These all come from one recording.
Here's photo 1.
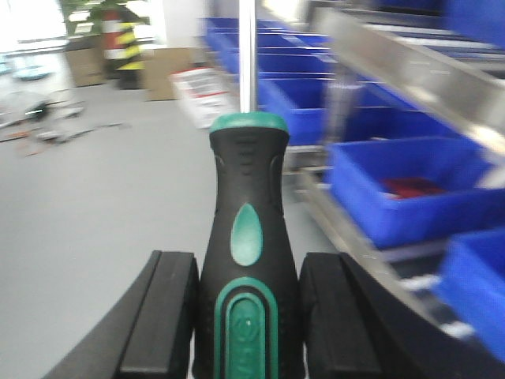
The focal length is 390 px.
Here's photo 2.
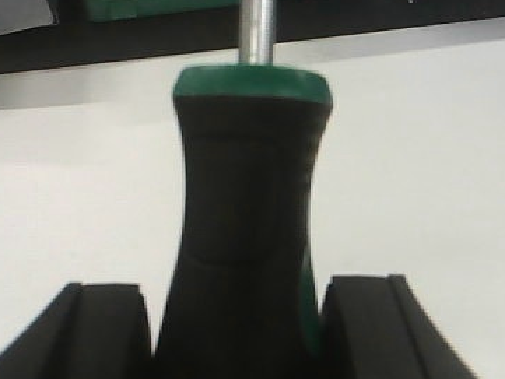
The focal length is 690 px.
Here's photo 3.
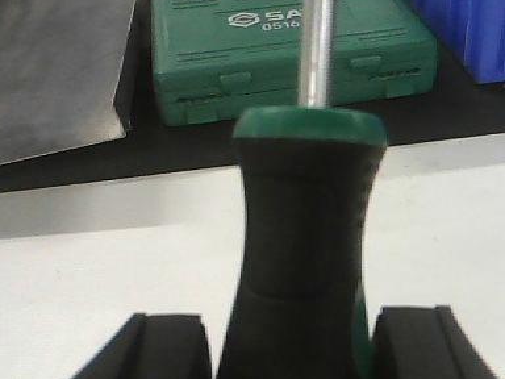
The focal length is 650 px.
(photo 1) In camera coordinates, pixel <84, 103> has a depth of 10 feet.
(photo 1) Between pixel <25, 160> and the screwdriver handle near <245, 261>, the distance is 8 feet.
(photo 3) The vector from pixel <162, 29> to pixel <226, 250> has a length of 1 foot.
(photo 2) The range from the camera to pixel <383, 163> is 2 feet.
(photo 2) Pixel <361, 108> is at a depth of 3 feet.
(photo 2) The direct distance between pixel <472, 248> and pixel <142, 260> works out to 1 foot.
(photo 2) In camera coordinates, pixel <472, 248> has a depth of 2 feet.
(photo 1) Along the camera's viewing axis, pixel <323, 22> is 4 feet out.
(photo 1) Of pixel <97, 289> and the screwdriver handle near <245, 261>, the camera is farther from pixel <97, 289>.
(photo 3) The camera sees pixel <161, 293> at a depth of 2 feet.
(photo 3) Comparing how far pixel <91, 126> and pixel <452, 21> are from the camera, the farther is pixel <452, 21>.
